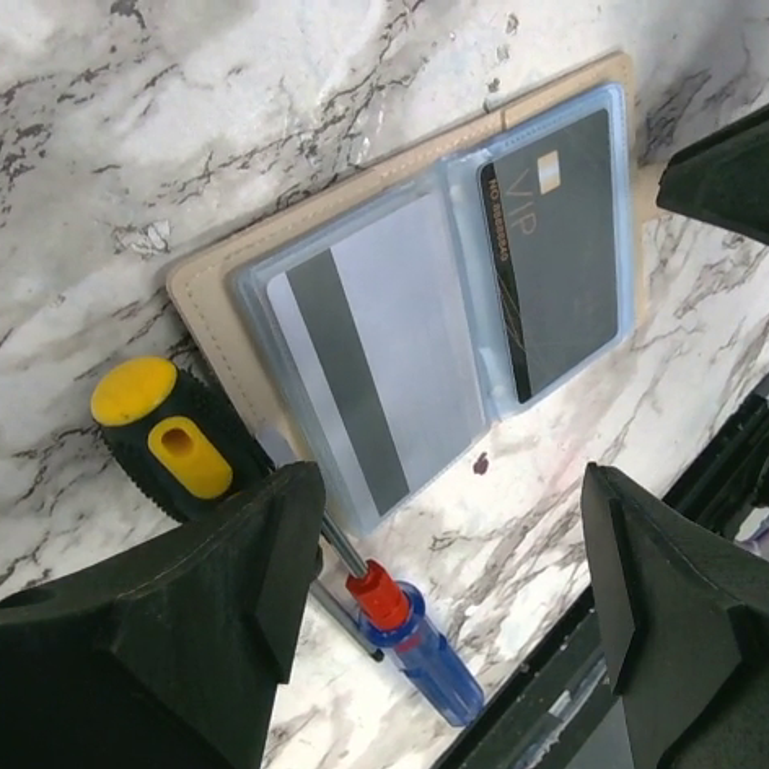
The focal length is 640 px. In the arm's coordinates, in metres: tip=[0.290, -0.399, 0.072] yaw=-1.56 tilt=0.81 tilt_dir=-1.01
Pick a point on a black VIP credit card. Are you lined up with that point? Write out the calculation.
Black VIP credit card: pixel (548, 194)
Spot straight below the gripper: (358, 417)
Error right in the image ≈ 0.073 m
Error up in the image ≈ 0.050 m
Image right, in the arm's axes = (cos(yaw), sin(yaw)) = (cos(-1.56), sin(-1.56)) = (0.011, -1.000)
Image up, in the arm's axes = (-sin(yaw), cos(yaw)) = (1.000, 0.011)
Move = error right × image right + error up × image up = 0.073 × (0.011, -1.000) + 0.050 × (1.000, 0.011) = (0.051, -0.072) m
Goal = tip + move = (0.290, -0.399) + (0.051, -0.072) = (0.341, -0.471) m
Distance to move = √(0.051² + (-0.072)²) = 0.088 m
Lined up (within 0.02 m)? 0.088 ≥ 0.02, so no
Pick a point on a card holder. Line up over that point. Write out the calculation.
Card holder: pixel (414, 321)
Spot straight below the gripper: (358, 417)
Error right in the image ≈ 0.021 m
Error up in the image ≈ 0.022 m
Image right, in the arm's axes = (cos(yaw), sin(yaw)) = (cos(-1.56), sin(-1.56)) = (0.011, -1.000)
Image up, in the arm's axes = (-sin(yaw), cos(yaw)) = (1.000, 0.011)
Move = error right × image right + error up × image up = 0.021 × (0.011, -1.000) + 0.022 × (1.000, 0.011) = (0.022, -0.021) m
Goal = tip + move = (0.290, -0.399) + (0.022, -0.021) = (0.312, -0.420) m
Distance to move = √(0.022² + (-0.021)²) = 0.030 m
Lined up before moving (within 0.02 m)? 0.030 ≥ 0.02, so no
